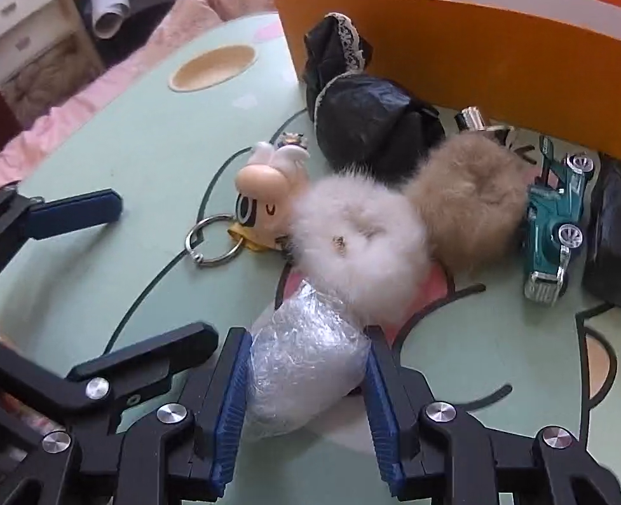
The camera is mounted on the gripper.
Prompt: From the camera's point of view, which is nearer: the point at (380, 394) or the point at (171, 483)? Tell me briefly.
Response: The point at (171, 483), by the look of it.

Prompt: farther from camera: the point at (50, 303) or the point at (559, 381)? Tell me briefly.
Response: I think the point at (50, 303).

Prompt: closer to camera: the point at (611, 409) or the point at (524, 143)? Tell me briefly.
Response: I'd say the point at (611, 409).

